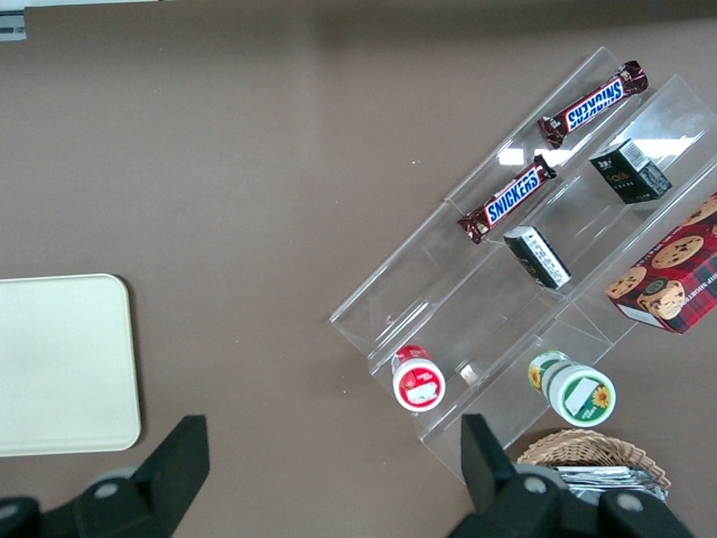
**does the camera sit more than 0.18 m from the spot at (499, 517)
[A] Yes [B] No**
[B] No

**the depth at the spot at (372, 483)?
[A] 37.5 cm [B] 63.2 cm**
[B] 63.2 cm

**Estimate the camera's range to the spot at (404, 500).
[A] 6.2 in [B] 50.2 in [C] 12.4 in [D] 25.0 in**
[D] 25.0 in

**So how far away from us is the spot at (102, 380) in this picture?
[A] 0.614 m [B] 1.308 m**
[A] 0.614 m

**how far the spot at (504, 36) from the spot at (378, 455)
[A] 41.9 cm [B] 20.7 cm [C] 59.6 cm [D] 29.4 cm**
[C] 59.6 cm

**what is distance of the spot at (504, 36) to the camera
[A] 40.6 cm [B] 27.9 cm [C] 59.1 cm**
[C] 59.1 cm

